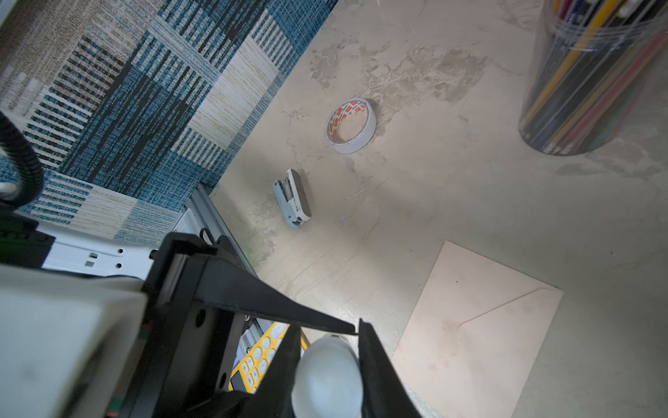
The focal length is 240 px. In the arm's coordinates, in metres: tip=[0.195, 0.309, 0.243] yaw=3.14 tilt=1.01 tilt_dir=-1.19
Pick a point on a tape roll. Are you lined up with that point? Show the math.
Tape roll: pixel (351, 124)
Where the gripper would land if lowered vertically: (327, 340)
Gap right in the picture ≈ -0.076 m (measured parallel to the ground, though from here the point appears right of the landing spot)
Gap up in the picture ≈ 0.315 m
Picture right, in the arm's axes = (cos(yaw), sin(yaw)) = (cos(3.14), sin(3.14)) = (-1.000, 0.002)
Picture up, in the arm's axes = (-sin(yaw), cos(yaw)) = (-0.002, -1.000)
Move = gap right · picture right + gap up · picture up = -0.076 · (-1.000, 0.002) + 0.315 · (-0.002, -1.000) = (0.075, -0.315) m
Target = tip + move = (0.195, 0.309) + (0.075, -0.315) = (0.270, -0.006) m
Length of the move = √(0.075² + (-0.315)²) = 0.324 m
Lined up (within 0.02 m)? 0.324 ≥ 0.02, so no
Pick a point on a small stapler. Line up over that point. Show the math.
Small stapler: pixel (292, 198)
Where the gripper would land if lowered vertically: (327, 340)
Gap right in the picture ≈ -0.187 m
Gap up in the picture ≈ 0.196 m
Picture right, in the arm's axes = (cos(yaw), sin(yaw)) = (cos(3.14), sin(3.14)) = (-1.000, 0.002)
Picture up, in the arm's axes = (-sin(yaw), cos(yaw)) = (-0.002, -1.000)
Move = gap right · picture right + gap up · picture up = -0.187 · (-1.000, 0.002) + 0.196 · (-0.002, -1.000) = (0.187, -0.196) m
Target = tip + move = (0.195, 0.309) + (0.187, -0.196) = (0.382, 0.113) m
Length of the move = √(0.187² + (-0.196)²) = 0.271 m
Lined up already (within 0.02 m)? 0.271 ≥ 0.02, so no
